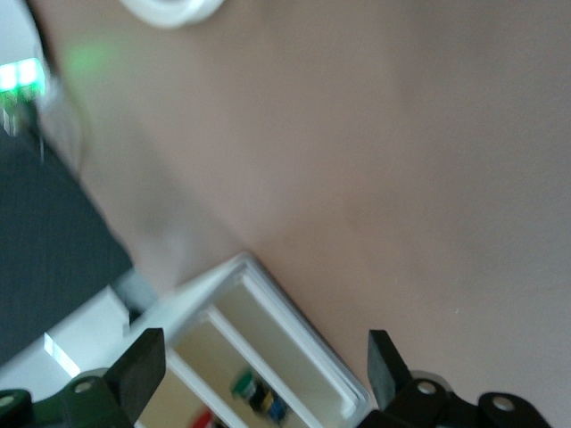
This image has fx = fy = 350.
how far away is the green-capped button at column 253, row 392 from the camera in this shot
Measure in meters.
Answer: Estimated at 0.44 meters.
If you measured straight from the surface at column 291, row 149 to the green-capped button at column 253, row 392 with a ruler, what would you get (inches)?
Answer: Close to 13 inches.
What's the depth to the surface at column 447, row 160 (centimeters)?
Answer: About 24 centimeters.
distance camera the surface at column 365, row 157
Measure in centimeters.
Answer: Somewhere near 28 centimeters.
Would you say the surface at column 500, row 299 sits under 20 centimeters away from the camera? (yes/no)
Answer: No.
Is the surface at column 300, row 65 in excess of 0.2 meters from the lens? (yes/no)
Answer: Yes.
